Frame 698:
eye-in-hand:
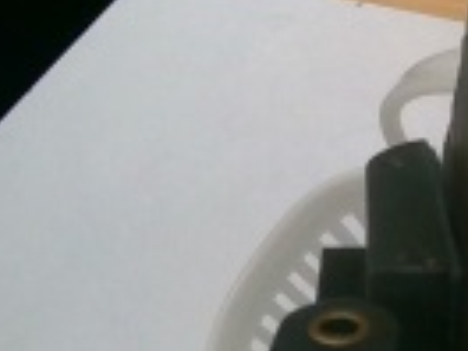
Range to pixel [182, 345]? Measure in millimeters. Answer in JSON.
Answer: {"value_mm": 328}
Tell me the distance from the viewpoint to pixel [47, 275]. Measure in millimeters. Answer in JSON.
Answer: {"value_mm": 404}
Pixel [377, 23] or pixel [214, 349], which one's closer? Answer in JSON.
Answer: {"value": "pixel [214, 349]"}
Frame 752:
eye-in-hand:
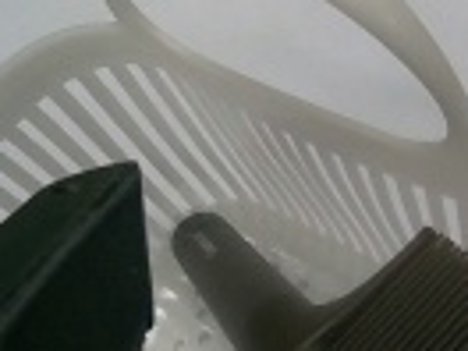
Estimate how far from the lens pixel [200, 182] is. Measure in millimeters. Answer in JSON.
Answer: {"value_mm": 241}
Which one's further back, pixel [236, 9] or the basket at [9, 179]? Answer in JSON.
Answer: {"value": "pixel [236, 9]"}
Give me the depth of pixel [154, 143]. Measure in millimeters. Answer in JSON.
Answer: {"value_mm": 224}
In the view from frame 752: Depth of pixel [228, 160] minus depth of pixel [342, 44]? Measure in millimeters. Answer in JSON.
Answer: {"value_mm": -64}
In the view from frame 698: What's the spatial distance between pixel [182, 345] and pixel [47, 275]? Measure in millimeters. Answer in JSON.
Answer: {"value_mm": 105}
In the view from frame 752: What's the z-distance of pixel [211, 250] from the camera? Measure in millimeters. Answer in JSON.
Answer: {"value_mm": 214}
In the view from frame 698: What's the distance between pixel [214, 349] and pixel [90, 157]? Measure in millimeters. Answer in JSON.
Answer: {"value_mm": 270}
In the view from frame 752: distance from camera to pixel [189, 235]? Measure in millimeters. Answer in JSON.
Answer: {"value_mm": 230}
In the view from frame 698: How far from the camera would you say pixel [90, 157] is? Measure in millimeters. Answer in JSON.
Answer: {"value_mm": 448}
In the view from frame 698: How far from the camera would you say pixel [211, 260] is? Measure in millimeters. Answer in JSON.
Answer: {"value_mm": 349}
